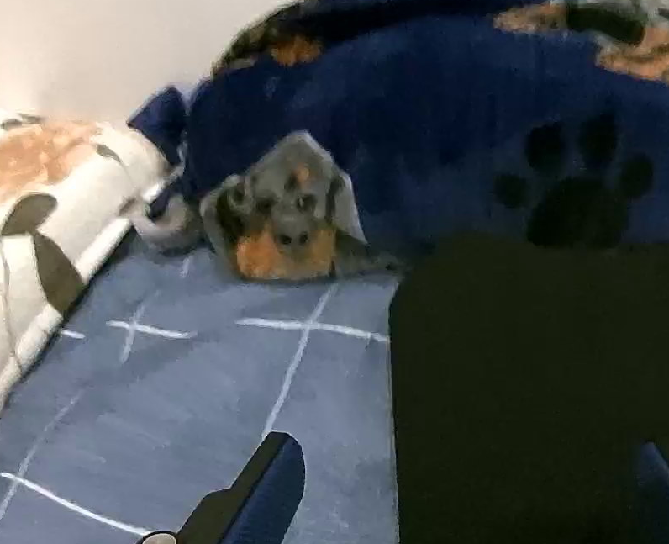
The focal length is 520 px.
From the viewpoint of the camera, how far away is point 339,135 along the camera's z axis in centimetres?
27.8

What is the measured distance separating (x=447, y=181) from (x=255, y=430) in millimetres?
152

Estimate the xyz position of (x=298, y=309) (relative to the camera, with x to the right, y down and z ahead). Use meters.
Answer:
(-0.020, 0.021, 0.286)

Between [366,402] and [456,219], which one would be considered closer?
[366,402]

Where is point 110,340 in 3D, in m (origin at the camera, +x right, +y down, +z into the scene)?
(-0.145, 0.040, 0.307)

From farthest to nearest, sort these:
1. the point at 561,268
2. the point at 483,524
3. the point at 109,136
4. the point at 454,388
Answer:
the point at 109,136, the point at 561,268, the point at 454,388, the point at 483,524

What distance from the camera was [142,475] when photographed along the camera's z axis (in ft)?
0.72

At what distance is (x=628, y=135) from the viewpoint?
0.21m

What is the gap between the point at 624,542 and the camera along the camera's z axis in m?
0.12

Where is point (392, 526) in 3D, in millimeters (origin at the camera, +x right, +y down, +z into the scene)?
(17, 94, 174)

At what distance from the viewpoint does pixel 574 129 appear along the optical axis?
0.736 ft

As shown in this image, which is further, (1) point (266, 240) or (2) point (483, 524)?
(1) point (266, 240)

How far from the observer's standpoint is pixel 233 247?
0.32 meters

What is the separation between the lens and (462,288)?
0.22 metres

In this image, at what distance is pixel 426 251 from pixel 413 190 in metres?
0.03

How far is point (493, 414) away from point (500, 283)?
6.7 centimetres

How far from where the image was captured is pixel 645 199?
0.22 m

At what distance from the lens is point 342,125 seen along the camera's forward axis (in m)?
0.28

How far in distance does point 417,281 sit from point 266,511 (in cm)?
16.0

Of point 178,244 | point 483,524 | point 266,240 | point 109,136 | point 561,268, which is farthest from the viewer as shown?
point 109,136

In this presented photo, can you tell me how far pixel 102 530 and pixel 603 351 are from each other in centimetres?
22.8

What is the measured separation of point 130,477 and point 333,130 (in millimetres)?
207

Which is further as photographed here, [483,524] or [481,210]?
[481,210]
